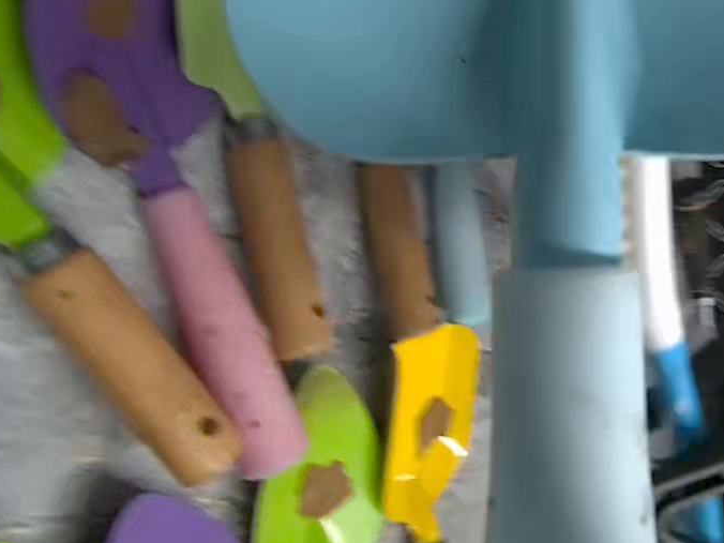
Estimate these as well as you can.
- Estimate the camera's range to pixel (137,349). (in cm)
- 25.8 centimetres.
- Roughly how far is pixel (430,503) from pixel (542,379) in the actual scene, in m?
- 0.324 metres.
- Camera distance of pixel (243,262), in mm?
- 315 millimetres.
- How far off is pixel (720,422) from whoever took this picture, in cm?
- 19.3 centimetres.
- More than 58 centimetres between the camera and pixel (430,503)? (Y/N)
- N.
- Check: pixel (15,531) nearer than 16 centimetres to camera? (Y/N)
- N.
